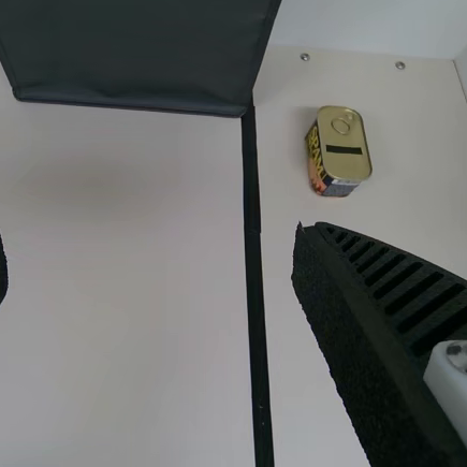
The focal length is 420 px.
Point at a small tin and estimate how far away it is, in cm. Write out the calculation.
Position in the image: (340, 165)
Edge pixels: (327, 106), (345, 195)
Apparent span = √((345 − 327)² + (195 − 106)²) = 91 px
Actual span ≈ 10.8 cm
Distance = focal length × actual span ÷ apparent span = 420 × 10.8 ÷ 91 = 49.8 cm
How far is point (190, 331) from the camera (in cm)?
42.1
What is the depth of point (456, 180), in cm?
52.2
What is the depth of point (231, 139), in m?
0.52
